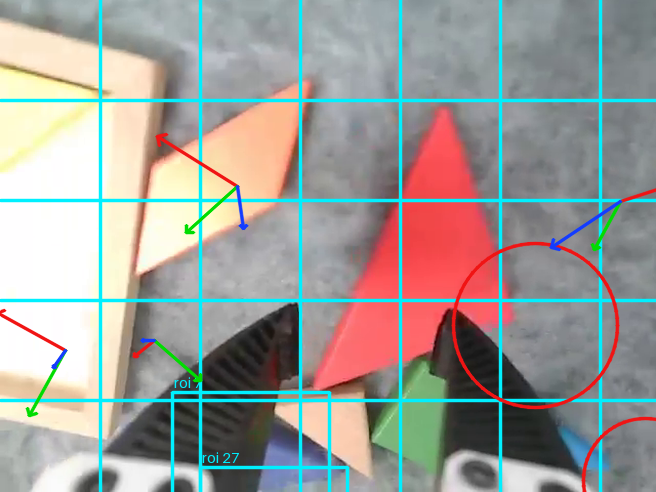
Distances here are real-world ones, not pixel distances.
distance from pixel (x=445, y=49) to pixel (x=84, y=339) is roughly 14.3 cm
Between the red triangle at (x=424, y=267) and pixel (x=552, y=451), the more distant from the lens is the red triangle at (x=424, y=267).
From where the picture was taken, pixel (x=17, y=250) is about 14.3 cm away.
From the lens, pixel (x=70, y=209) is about 13.7 cm away.
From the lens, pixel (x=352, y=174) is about 13.8 cm away.
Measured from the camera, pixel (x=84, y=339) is 15.2 cm away.
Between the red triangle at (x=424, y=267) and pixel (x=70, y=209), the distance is 10.7 cm.
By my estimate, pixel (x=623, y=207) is 14.0 cm from the camera.
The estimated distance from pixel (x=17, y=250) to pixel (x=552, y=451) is 15.3 cm.
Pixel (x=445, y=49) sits 12.7 cm from the camera.
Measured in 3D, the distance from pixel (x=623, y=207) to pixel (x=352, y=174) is 8.2 cm.
